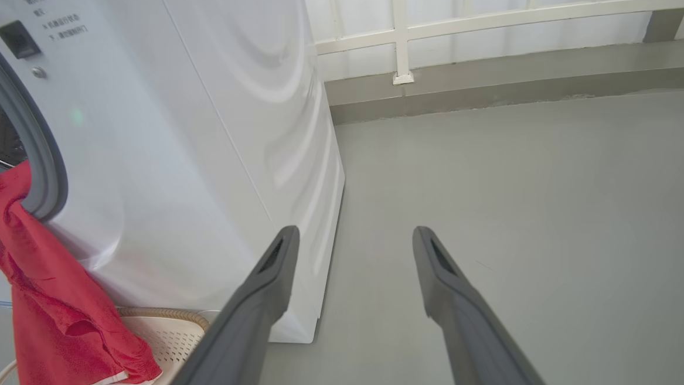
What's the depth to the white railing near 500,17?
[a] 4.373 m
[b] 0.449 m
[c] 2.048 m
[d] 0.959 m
[d] 0.959 m
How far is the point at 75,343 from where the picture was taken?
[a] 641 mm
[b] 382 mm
[b] 382 mm
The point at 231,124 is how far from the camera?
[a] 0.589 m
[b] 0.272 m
[b] 0.272 m
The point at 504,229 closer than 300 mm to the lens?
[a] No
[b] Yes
[a] No
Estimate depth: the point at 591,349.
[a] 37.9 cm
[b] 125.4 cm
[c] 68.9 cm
[a] 37.9 cm
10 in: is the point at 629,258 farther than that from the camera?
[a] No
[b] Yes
[b] Yes
